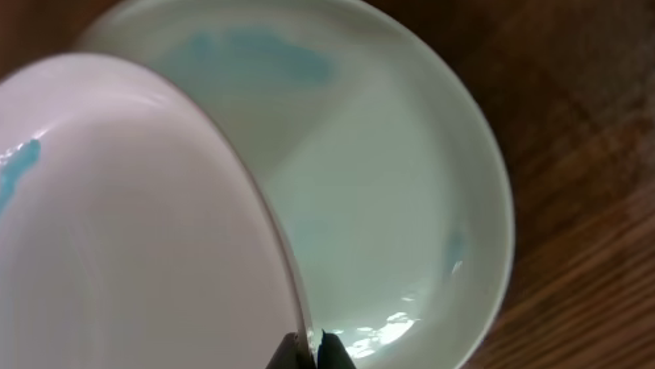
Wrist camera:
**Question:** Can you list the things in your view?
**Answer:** two plates, a brown wooden surface, gripper tips

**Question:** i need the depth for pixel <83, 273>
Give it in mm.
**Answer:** 125 mm.

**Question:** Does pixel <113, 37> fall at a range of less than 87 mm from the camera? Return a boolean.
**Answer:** False

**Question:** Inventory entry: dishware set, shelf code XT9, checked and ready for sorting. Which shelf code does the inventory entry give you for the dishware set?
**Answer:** XT9

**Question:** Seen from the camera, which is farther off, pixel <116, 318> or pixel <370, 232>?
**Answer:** Pixel <370, 232>.

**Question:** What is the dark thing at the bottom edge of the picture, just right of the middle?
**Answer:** It looks like the tips of your own gripper.

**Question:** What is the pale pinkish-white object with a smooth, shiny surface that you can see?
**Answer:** a plate or shallow dish

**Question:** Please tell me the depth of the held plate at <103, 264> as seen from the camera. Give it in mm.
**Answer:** 121 mm.

